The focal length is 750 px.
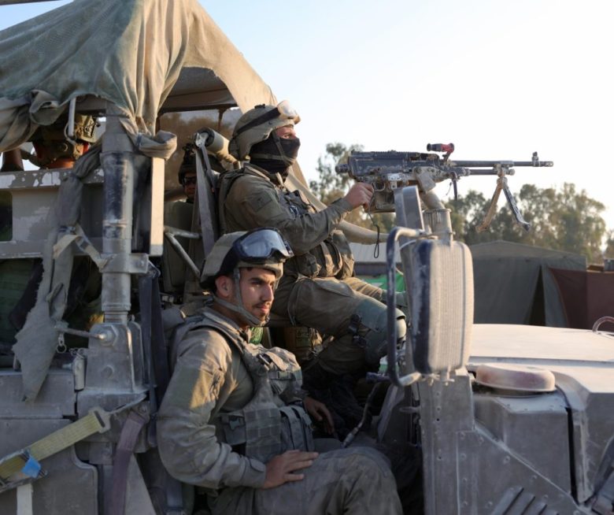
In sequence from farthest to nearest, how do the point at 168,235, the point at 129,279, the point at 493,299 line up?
the point at 493,299 → the point at 168,235 → the point at 129,279

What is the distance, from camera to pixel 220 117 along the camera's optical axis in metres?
4.40

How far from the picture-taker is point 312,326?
3.58 metres

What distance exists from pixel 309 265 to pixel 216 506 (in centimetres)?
141

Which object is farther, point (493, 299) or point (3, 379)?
point (493, 299)

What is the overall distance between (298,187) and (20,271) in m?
2.38

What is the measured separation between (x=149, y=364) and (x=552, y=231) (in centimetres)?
3527

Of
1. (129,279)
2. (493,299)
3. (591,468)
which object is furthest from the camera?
(493,299)

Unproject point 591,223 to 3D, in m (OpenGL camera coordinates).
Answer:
(13.40, 1.61, -35.44)

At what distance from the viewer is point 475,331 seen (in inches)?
136

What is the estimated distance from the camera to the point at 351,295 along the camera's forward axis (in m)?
3.53

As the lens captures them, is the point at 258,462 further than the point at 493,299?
No

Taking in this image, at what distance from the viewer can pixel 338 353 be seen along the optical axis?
3.52 meters

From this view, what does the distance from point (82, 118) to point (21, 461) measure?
129 centimetres

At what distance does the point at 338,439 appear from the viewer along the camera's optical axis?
3.12 metres

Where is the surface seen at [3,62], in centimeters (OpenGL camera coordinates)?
(-110, 71, -273)

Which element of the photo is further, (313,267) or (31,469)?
(313,267)

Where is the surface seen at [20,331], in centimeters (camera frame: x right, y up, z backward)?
(-95, -25, -251)

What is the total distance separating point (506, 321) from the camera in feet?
42.5

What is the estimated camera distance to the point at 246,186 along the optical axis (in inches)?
138

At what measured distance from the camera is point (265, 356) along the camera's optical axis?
2.71 m

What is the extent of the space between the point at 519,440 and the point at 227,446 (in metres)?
0.90

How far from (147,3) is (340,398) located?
73.9 inches
